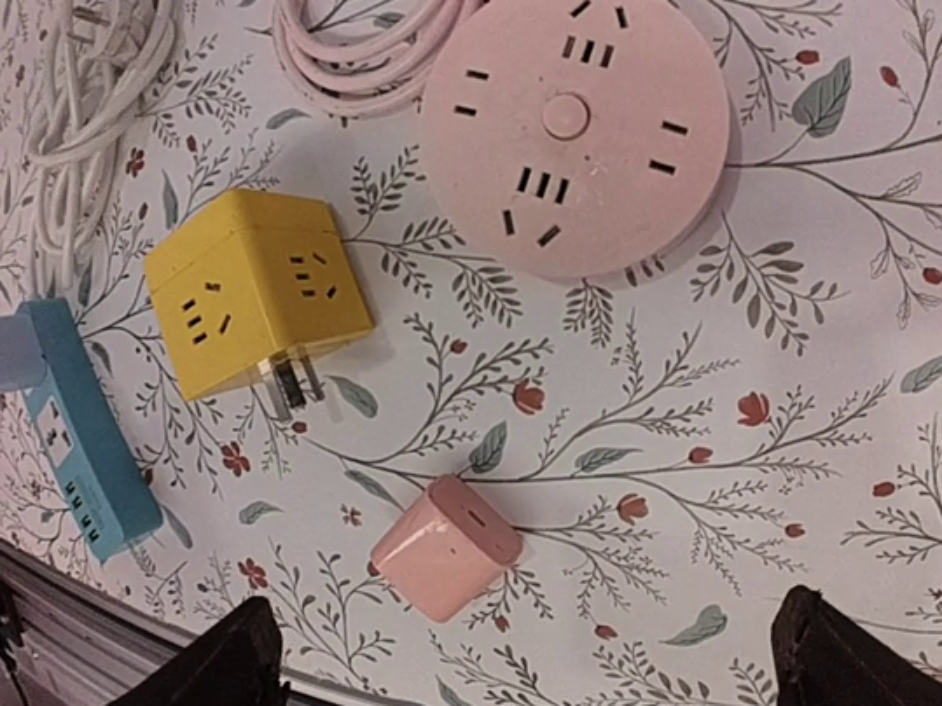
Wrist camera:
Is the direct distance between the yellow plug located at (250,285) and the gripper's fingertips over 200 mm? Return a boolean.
false

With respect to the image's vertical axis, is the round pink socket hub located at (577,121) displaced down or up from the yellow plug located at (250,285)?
up

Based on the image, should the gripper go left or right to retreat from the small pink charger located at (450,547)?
right

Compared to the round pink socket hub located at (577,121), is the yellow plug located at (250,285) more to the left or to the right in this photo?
left

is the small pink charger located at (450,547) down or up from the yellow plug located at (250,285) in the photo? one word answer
down

